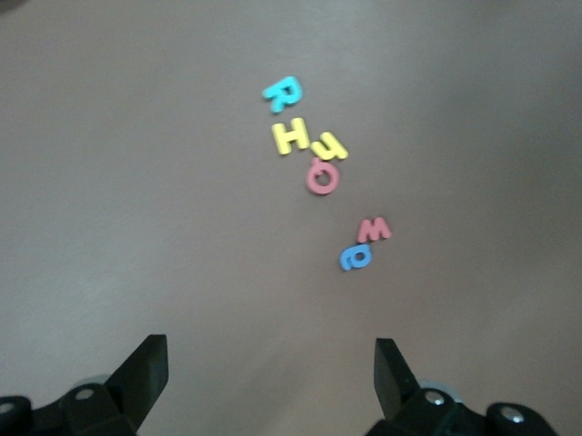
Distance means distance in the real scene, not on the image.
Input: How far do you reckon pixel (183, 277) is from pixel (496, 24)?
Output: Roughly 431 mm
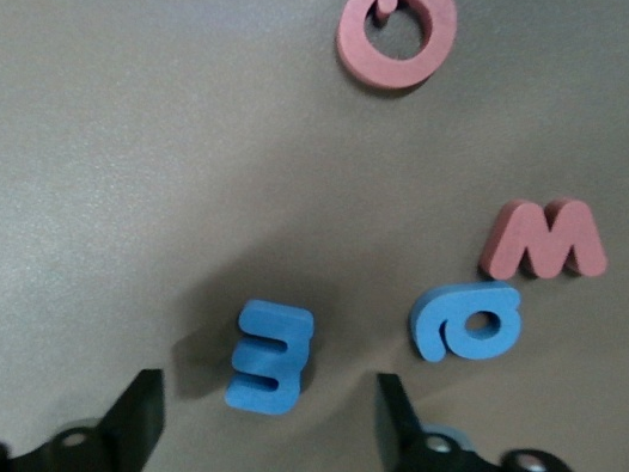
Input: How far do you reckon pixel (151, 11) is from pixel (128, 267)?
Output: Roughly 79 mm
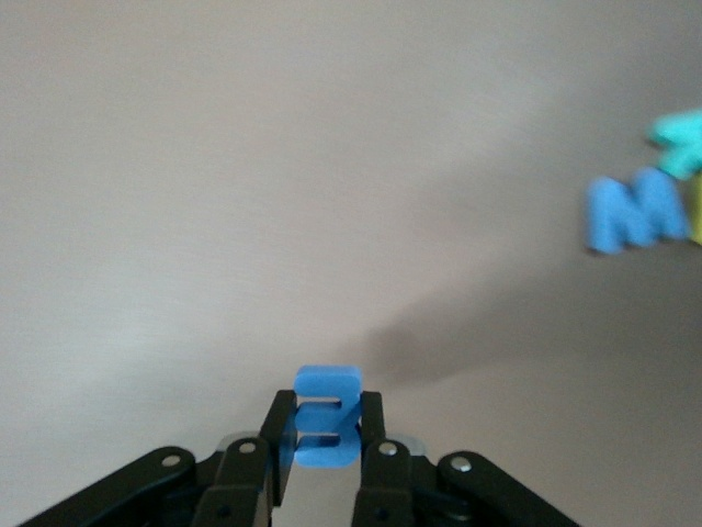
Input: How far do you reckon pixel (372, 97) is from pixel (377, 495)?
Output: Roughly 168 mm
